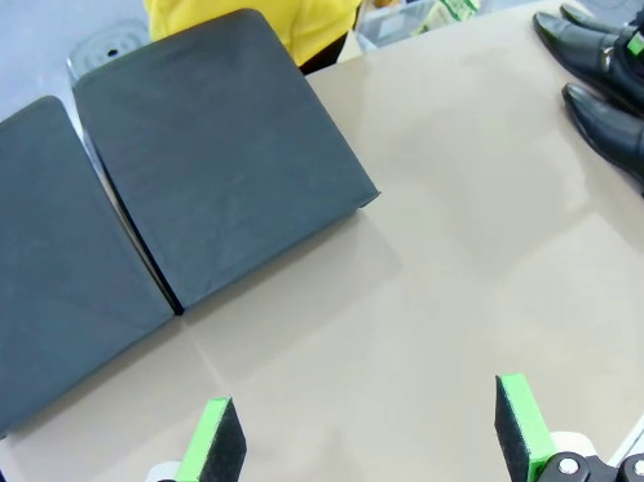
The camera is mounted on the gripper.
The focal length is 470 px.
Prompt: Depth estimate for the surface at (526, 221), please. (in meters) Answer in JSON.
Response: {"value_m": 0.534}

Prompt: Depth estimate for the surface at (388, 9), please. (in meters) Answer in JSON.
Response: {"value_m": 1.830}

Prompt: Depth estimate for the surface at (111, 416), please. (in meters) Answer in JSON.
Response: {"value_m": 0.387}

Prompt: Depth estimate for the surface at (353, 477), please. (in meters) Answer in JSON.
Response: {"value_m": 0.391}

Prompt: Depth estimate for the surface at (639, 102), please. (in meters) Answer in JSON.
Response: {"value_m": 0.620}

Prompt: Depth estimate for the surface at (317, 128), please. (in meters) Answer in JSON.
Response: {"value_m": 0.450}

